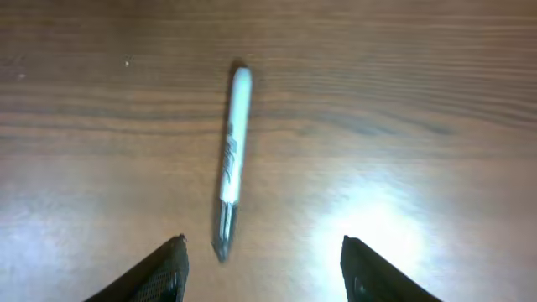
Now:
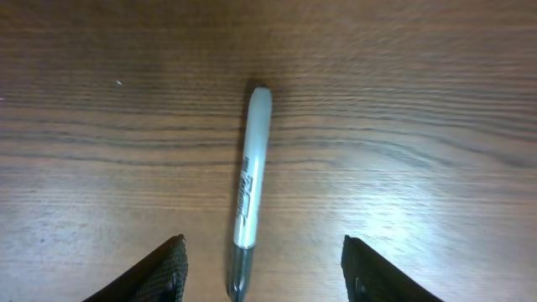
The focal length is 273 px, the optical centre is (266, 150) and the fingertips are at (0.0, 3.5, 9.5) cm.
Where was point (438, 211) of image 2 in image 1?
[385, 172]
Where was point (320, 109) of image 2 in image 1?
[290, 86]
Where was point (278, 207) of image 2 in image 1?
[256, 170]
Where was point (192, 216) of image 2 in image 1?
[185, 178]
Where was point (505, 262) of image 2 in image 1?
[444, 216]
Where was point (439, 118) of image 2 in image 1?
[381, 95]
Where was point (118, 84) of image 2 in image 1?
[126, 64]
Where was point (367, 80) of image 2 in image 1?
[325, 64]
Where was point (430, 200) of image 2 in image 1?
[378, 162]
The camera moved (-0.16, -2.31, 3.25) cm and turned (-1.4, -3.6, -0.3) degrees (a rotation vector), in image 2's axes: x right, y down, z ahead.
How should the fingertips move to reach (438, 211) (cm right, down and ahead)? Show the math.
Match in image 1: (385, 172)
Lens distortion: small
With the camera's turn undone = (385, 172) rotated by (1.4, 3.6, 0.3) degrees = (406, 167)
Disparity in y = 167 - 211 = -44 px
Pixels from centre = 167 - 150 = 17 px
Depth = (focal length * move down - pixels from centre * move ahead) / disparity = (273 * (-2.31) - 17 * 3.25) / (-44) = (-630.63 - 55.25) / (-44) = -685.88 / (-44) = 15.6 cm
Right of the camera ~ 10.0 cm
Down from the camera ~ 3.6 cm
From the fingertips = (right, down, depth) - fingertips = (10.0, 3.6, 15.6) - (0.0, 3.5, 9.5) = (10.0, 0.1, 6.1) cm
Is that point where the fingertips would close? no
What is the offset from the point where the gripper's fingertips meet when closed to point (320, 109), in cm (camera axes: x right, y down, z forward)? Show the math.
Match in image 1: (290, 86)
Lens distortion: small
With the camera's turn undone = (290, 86) rotated by (1.4, 3.6, 0.3) degrees = (308, 79)
Disparity in y = 79 - 109 = -30 px
Pixels from centre = 79 - 150 = -71 px
Depth = (focal length * move down - pixels from centre * move ahead) / disparity = (273 * (-2.31) - (-71) * 3.25) / (-30) = (-630.63 - (-230.75)) / (-30) = -399.88 / (-30) = 13.3 cm
Right of the camera = (x - centre x) * depth / focal length = (320 - 266) * 13.3 / 273 = 2.6 cm
Down from the camera = (y - centre y) * depth / focal length = (109 - 150) * 13.3 / 273 = -2.0 cm
From the fingertips = (right, down, depth) - fingertips = (2.6, -2.0, 13.3) - (0.0, 3.5, 9.5) = (2.6, -5.5, 3.8) cm
Is that point where the fingertips would close? no
